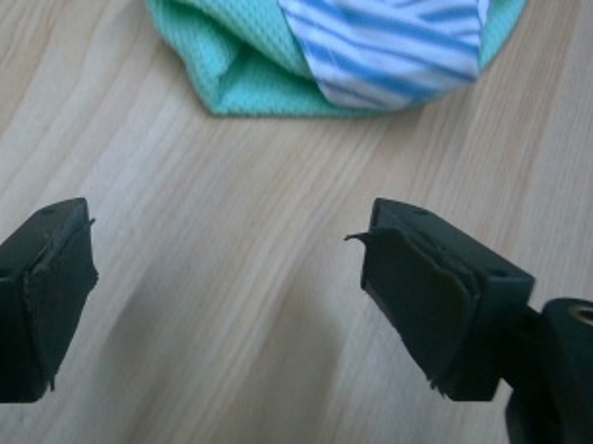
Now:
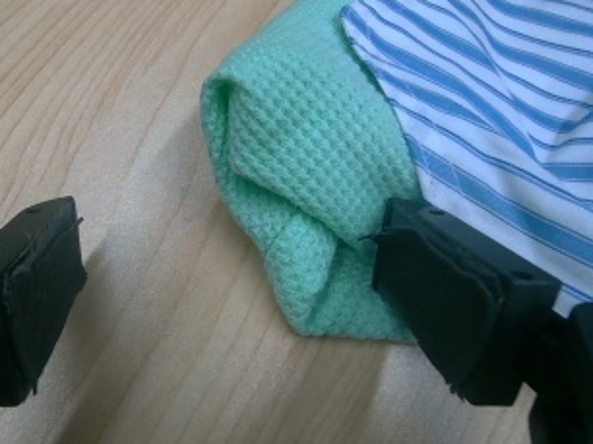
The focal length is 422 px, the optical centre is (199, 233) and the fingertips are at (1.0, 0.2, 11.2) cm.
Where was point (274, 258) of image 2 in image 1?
[190, 58]
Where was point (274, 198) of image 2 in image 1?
[188, 11]
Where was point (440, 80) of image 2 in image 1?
out of view
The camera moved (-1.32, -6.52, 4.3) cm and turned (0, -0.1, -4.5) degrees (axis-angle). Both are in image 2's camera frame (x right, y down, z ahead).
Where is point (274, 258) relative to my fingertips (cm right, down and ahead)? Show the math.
Same point in image 1: (190, 58)
Lens distortion: small
Without the rotation = (190, 58) rotated by (0, 0.1, 4.5) degrees = (204, 58)
Disparity in y = 58 - 258 = -200 px
Pixels from centre = 58 - 233 = -175 px
Depth = (focal length * move down - pixels from centre * move ahead) / disparity = (422 * (-6.52) - (-175) * 4.3) / (-200) = (-2751.44 - (-752.5)) / (-200) = -1998.94 / (-200) = 10.0 cm
Right of the camera = (x - centre x) * depth / focal length = (274 - 199) * 10.0 / 422 = 1.8 cm
Down from the camera = (y - centre y) * depth / focal length = (258 - 233) * 10.0 / 422 = 0.6 cm
From the fingertips = (right, down, depth) - fingertips = (1.8, 0.6, 10.0) - (1.0, 0.2, 11.2) = (0.8, 0.4, -1.2) cm
Between the fingers? yes
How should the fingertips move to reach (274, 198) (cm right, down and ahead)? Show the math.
Same point in image 1: (188, 11)
Lens distortion: small
Without the rotation = (188, 11) rotated by (0, 0.1, 4.5) degrees = (206, 11)
Disparity in y = 11 - 198 = -187 px
Pixels from centre = 11 - 233 = -222 px
Depth = (focal length * move down - pixels from centre * move ahead) / disparity = (422 * (-6.52) - (-222) * 4.3) / (-187) = (-2751.44 - (-954.6)) / (-187) = -1796.84 / (-187) = 9.6 cm
Right of the camera = (x - centre x) * depth / focal length = (274 - 199) * 9.6 / 422 = 1.7 cm
Down from the camera = (y - centre y) * depth / focal length = (198 - 233) * 9.6 / 422 = -0.8 cm
From the fingertips = (right, down, depth) - fingertips = (1.7, -0.8, 9.6) - (1.0, 0.2, 11.2) = (0.7, -1.0, -1.6) cm
Between the fingers? maybe
